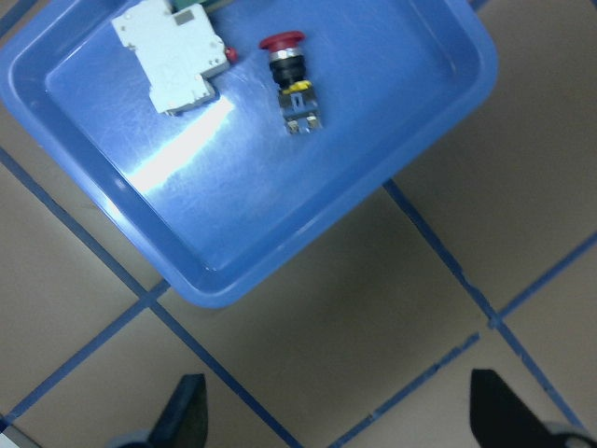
**Distance from the surface at (64,119) to the surface at (426,36)?
(1) 12.3 in
(2) 25.5 in
(3) 17.7 in**
1

**Give me the range from the camera to the surface at (221,125).
(1) 14.7 in
(2) 25.5 in**
1

**Check: the surface at (78,132) nearer than 29 in to camera?
(1) Yes
(2) No**
1

**Please identify which of the surface at (64,119) and the surface at (121,365) is nearest the camera.
(1) the surface at (64,119)
(2) the surface at (121,365)**
1

**Out of the surface at (527,280) and the surface at (426,36), which is closer in?
(1) the surface at (527,280)
(2) the surface at (426,36)**
2

**Check whether the distance from the camera to the surface at (145,31) is below 8 in.
(1) Yes
(2) No**
2

